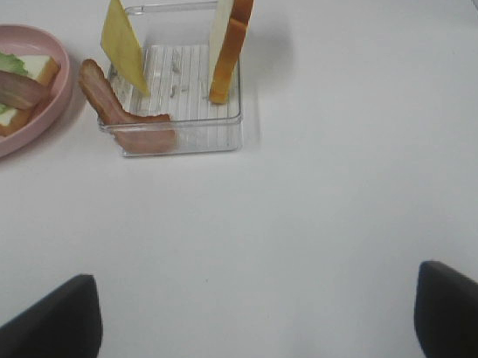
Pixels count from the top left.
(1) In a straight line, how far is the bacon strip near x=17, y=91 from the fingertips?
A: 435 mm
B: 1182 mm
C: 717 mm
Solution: A: 435 mm
